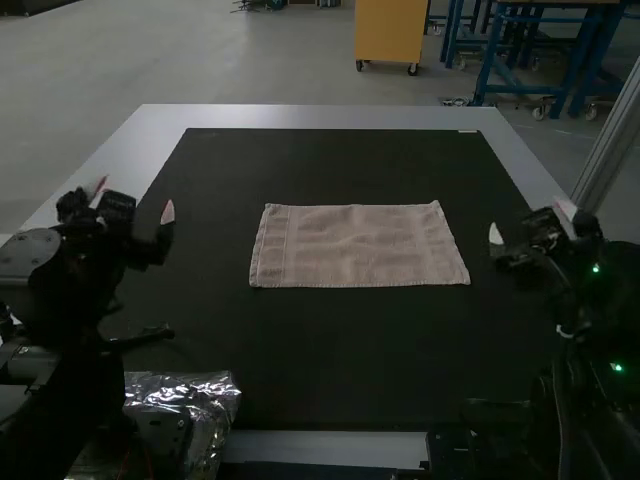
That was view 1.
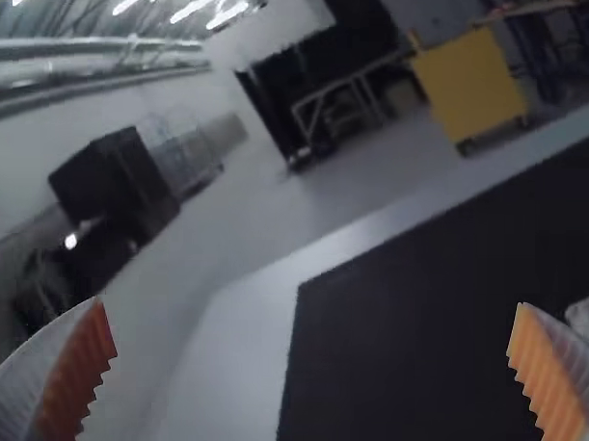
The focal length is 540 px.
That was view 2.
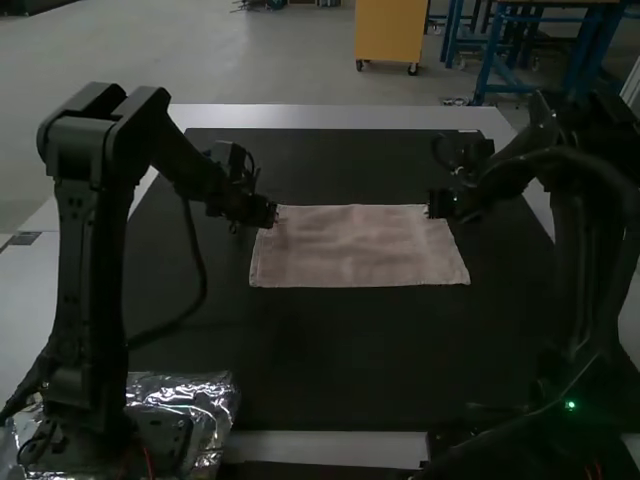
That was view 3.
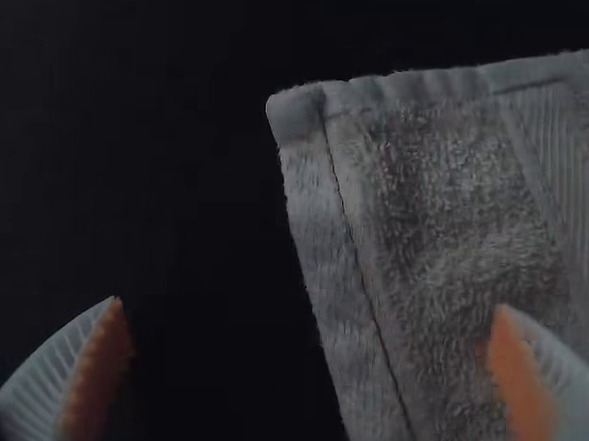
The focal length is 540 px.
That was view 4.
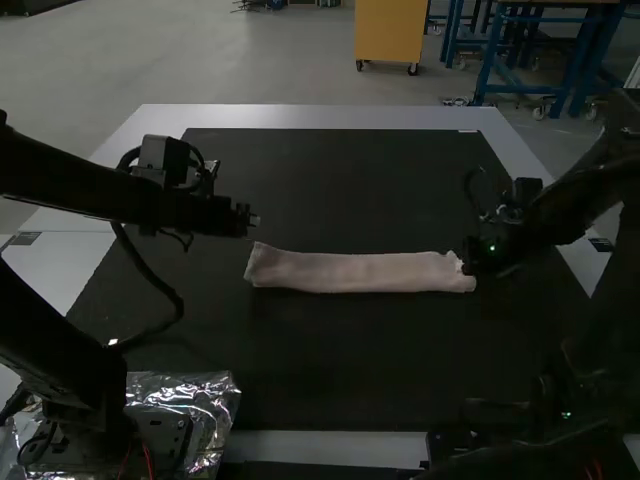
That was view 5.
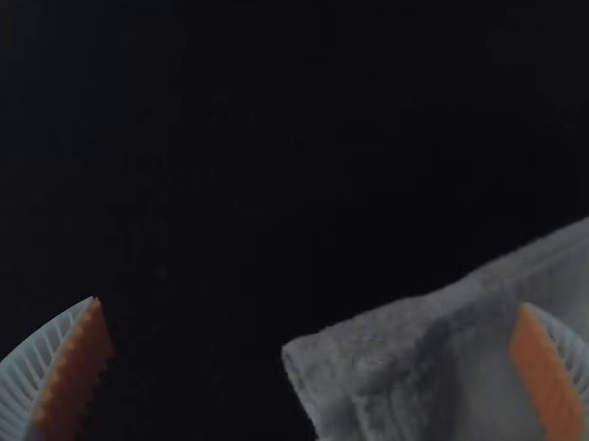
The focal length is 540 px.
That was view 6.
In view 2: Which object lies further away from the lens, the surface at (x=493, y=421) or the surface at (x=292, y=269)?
surface at (x=292, y=269)
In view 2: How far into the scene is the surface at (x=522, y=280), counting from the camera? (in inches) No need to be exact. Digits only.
23
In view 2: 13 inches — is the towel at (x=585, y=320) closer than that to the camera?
Nope
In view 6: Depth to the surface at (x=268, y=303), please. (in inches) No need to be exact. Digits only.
9
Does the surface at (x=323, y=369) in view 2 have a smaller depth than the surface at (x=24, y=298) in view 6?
Nope
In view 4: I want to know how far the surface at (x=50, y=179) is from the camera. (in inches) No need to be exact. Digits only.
6
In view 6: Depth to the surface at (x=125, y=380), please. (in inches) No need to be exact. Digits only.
8
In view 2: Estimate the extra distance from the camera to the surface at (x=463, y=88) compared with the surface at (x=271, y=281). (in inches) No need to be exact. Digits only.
112
